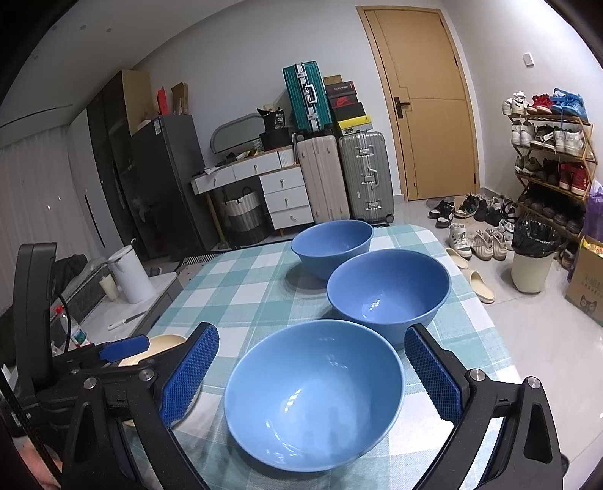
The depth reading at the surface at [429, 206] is 190 cm.
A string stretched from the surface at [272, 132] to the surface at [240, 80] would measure 88 cm.
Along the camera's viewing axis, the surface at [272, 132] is 165 cm out.
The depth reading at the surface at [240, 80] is 184 cm.
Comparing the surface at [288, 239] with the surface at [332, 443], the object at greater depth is the surface at [288, 239].
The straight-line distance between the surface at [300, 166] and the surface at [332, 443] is 173 cm.
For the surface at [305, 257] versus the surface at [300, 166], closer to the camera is the surface at [305, 257].
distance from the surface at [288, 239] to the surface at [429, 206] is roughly 132 cm
